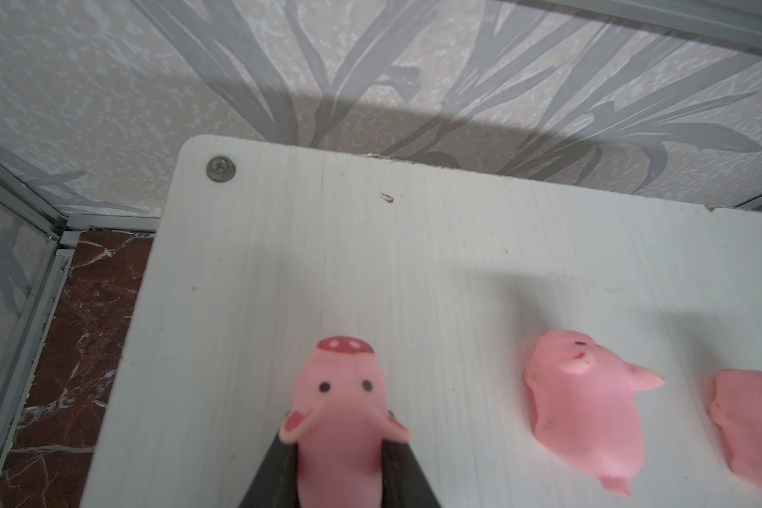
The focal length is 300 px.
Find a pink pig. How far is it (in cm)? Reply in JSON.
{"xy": [581, 381], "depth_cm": 10.2}
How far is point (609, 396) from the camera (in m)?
0.099
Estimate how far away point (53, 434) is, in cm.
36.3
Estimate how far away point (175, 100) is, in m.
0.318
